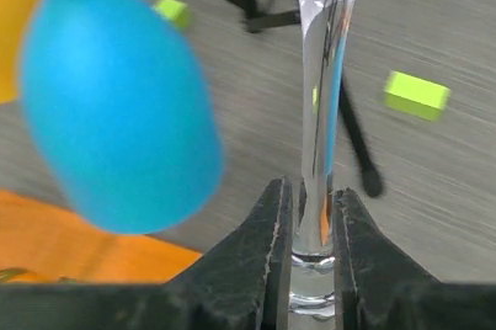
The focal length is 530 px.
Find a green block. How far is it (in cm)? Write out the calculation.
Pixel: (415, 95)
Opposite edges: (385, 87), (444, 105)
Span in pixels = sqrt((444 - 385)^2 + (105 - 87)^2) = 62 px
Physical span ≈ 5.3 cm
Distance = focal length * physical span / span in pixels = 530 * 5.3 / 62 = 45.3 cm
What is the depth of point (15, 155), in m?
0.47
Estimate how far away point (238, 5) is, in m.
0.51
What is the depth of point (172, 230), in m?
0.43
